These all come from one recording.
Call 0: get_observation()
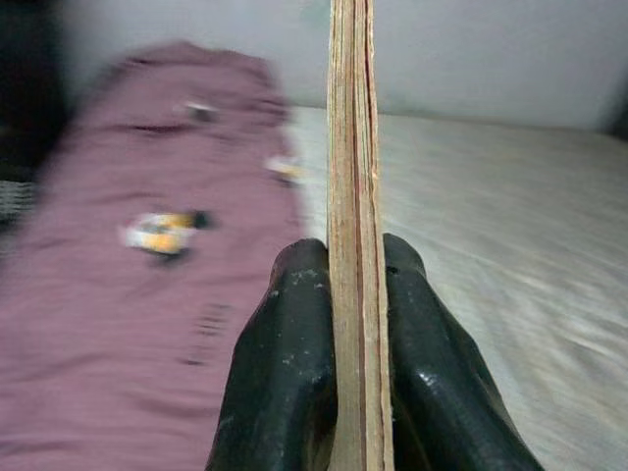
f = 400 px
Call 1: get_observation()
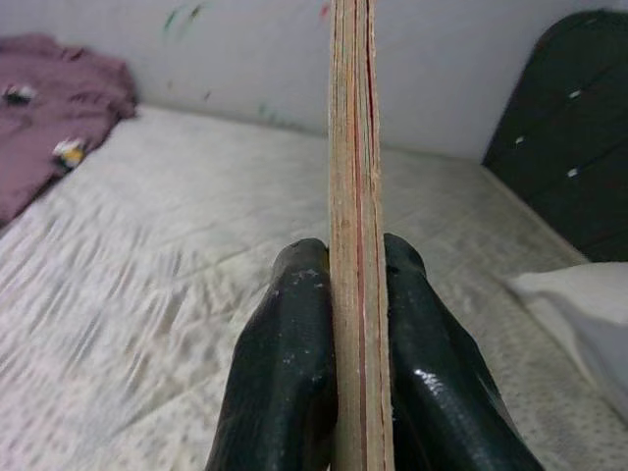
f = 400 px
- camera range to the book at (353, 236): 6.8cm.
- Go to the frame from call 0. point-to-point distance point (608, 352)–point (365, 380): 70.8cm.
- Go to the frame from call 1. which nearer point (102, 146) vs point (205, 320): Point (205, 320).
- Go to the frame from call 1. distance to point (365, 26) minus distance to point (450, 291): -69.5cm.
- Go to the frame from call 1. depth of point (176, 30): 120.8cm.
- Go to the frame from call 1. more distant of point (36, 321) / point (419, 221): Point (419, 221).
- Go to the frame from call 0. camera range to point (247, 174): 81.8cm.
